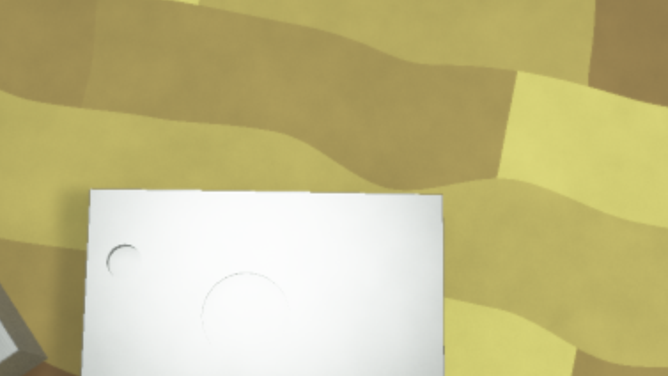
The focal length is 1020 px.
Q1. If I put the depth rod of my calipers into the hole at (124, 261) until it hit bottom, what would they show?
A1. 0.6 cm

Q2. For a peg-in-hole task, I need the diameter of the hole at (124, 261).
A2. 1.6 cm

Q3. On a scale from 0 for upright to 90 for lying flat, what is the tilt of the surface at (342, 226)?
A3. 90°

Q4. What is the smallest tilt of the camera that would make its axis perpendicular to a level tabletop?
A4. 14°

